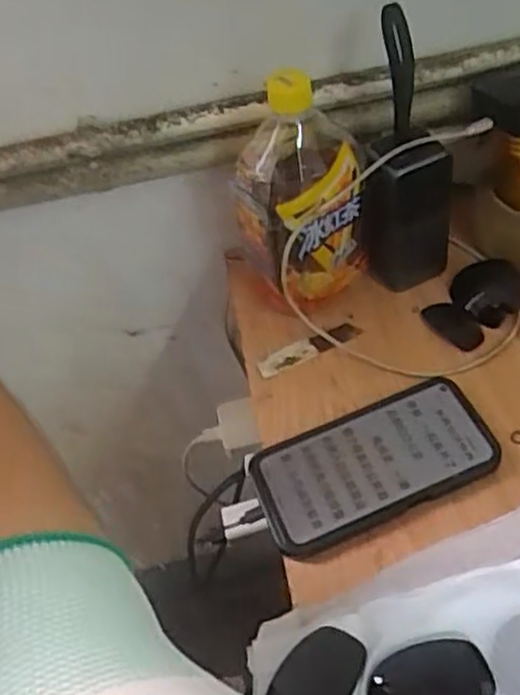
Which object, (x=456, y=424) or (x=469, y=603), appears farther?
(x=456, y=424)

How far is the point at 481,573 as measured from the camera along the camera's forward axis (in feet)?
1.191

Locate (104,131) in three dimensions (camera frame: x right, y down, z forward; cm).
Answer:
(-11.9, -16.6, 56.3)

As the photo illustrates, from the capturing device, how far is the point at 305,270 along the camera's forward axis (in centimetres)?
56.9

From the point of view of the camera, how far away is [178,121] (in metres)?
0.563

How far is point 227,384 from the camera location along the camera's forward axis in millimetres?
843

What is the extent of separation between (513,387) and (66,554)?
416mm

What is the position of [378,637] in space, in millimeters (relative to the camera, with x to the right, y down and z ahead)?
(54, 131, 345)

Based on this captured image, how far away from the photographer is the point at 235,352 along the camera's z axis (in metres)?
0.800

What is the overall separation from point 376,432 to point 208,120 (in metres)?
0.267

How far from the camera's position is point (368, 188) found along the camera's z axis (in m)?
0.545

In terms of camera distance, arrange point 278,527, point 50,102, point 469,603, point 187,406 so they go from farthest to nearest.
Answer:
point 187,406 > point 50,102 > point 278,527 > point 469,603

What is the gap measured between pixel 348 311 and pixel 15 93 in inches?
12.30

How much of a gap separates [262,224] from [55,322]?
0.994 feet

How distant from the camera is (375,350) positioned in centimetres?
60.2

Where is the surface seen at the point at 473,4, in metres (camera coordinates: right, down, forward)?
(0.179, -0.287, 0.592)

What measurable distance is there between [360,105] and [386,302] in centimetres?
16.5

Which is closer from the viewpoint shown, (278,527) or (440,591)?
(440,591)

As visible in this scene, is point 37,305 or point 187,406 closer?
point 37,305

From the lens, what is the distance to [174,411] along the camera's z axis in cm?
86.9

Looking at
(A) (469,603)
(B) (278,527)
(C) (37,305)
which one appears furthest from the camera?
(C) (37,305)

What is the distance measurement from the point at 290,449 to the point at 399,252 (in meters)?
0.222

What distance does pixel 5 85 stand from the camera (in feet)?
1.816
